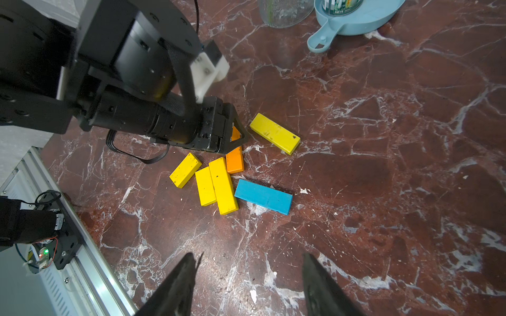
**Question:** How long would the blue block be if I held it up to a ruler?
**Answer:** approx. 9.0 centimetres

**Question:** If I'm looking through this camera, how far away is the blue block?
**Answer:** approx. 28.1 centimetres

